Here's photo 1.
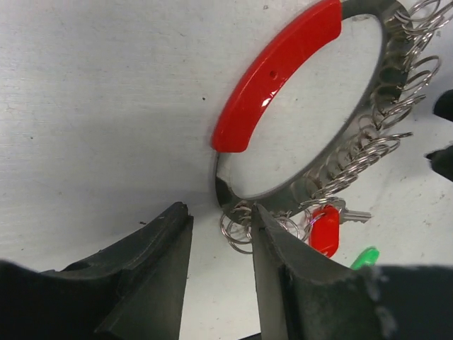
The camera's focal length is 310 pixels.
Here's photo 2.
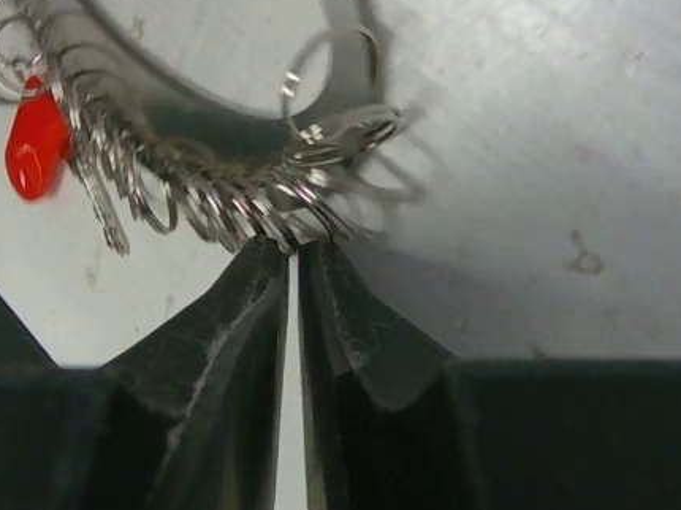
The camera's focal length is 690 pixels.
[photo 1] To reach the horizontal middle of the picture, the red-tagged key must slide left.
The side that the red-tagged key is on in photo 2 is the left.
